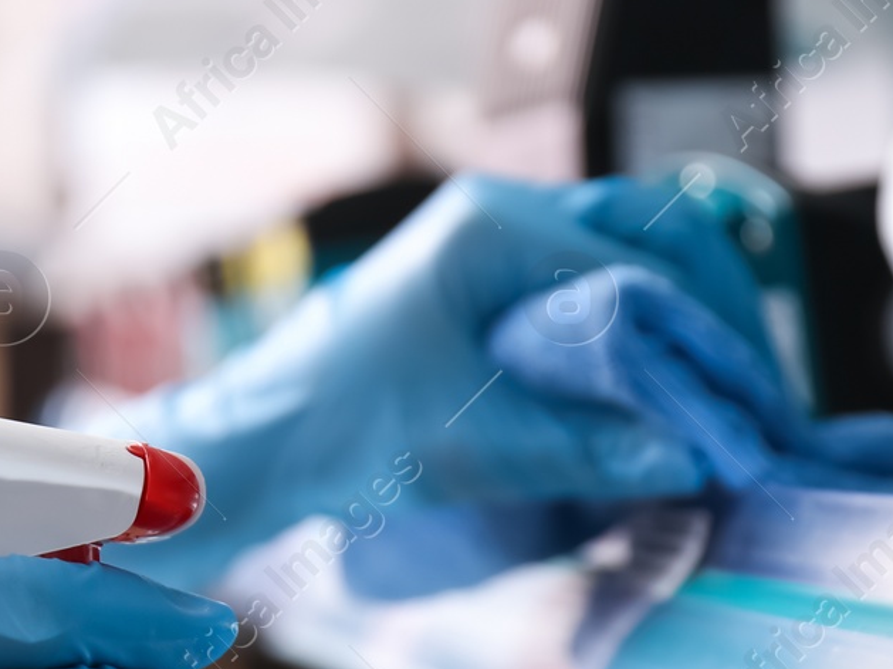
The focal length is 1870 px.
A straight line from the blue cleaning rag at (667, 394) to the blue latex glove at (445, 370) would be 7.9 cm long.
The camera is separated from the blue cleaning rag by 43.6 cm.
